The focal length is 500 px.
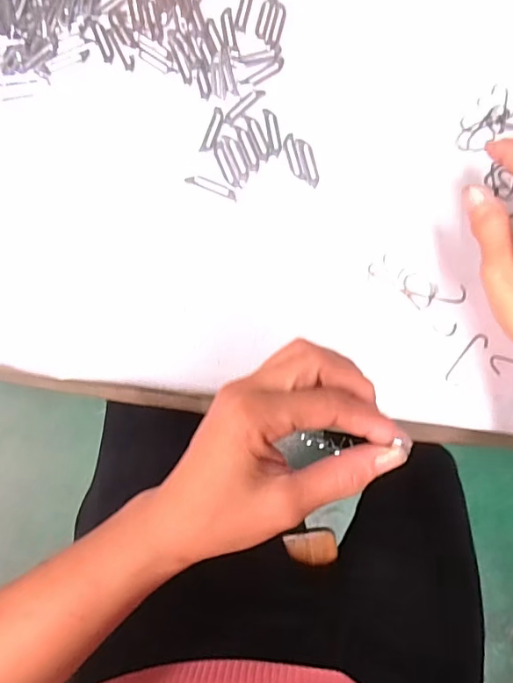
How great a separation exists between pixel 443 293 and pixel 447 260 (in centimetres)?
2.5

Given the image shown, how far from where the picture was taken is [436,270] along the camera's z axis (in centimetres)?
36.1

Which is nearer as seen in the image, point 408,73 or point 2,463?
point 408,73

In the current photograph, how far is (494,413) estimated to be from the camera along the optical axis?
1.140ft

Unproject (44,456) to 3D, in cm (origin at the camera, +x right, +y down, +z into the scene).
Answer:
(-46.4, 25.2, 110.0)

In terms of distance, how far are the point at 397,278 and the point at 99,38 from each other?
0.938ft

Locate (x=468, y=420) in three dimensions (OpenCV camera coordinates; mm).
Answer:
(146, 55, 346)

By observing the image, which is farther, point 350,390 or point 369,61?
point 369,61

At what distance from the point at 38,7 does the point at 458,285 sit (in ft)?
1.213

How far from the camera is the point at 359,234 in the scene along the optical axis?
36.4 centimetres

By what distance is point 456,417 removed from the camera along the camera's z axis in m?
0.346

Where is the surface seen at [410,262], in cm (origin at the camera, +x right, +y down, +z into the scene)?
(11.1, -5.6, 36.2)

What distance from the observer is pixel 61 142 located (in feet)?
1.215

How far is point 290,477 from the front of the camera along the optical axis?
22.5cm

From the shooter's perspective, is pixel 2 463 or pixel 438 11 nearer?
pixel 438 11

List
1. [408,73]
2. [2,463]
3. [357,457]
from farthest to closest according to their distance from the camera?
[2,463]
[408,73]
[357,457]

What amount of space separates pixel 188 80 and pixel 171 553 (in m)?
0.326

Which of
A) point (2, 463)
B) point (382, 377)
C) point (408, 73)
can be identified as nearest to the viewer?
point (382, 377)

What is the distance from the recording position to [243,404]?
22.4 cm

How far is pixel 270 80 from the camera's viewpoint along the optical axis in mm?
379

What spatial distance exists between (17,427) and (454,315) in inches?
40.17

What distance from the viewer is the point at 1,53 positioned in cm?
36.7

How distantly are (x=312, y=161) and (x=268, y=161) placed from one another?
3.2cm
